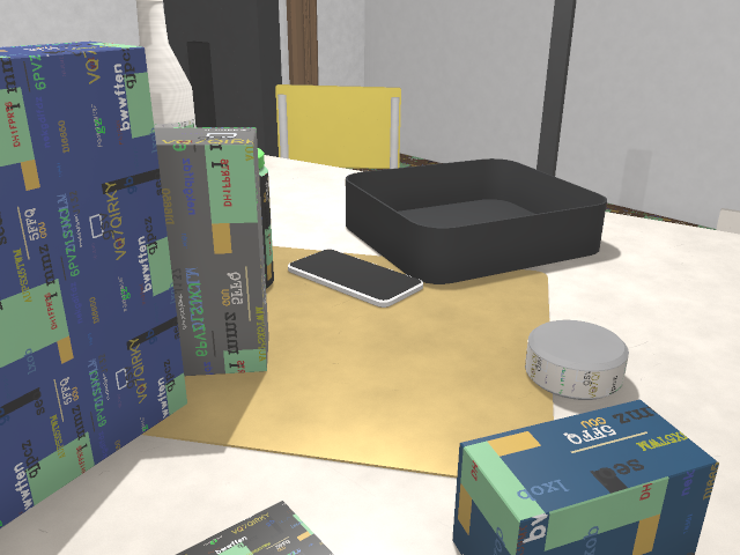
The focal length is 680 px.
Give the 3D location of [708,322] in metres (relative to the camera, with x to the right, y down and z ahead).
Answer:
(0.353, 0.046, 0.683)

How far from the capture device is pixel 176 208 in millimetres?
524

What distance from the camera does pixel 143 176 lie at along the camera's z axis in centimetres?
46.0

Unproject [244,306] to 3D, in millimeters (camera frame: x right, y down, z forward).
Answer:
(-103, 24, 564)

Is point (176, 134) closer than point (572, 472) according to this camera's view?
No

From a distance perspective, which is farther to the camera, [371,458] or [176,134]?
[176,134]

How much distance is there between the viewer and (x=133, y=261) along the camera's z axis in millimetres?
468

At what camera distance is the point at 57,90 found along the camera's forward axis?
0.39 m

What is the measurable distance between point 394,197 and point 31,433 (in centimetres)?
63.6

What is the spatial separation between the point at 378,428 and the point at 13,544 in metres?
0.24

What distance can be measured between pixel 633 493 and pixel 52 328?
1.151 feet

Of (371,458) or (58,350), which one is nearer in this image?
(58,350)

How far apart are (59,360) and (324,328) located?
0.892 ft

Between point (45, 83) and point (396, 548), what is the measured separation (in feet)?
1.10

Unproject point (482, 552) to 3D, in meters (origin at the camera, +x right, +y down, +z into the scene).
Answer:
(0.063, 0.153, 0.373)

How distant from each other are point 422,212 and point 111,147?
0.60 m

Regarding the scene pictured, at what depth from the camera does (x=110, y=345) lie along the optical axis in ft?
1.53

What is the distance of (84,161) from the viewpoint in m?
0.42

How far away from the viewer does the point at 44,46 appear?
420mm

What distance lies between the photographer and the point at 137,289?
1.562ft

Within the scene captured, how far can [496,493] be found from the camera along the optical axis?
34.7 centimetres

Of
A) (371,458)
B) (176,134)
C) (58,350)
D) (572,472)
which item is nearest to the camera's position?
(572,472)

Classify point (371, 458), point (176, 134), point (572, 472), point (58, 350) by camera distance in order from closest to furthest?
point (572, 472) < point (58, 350) < point (371, 458) < point (176, 134)
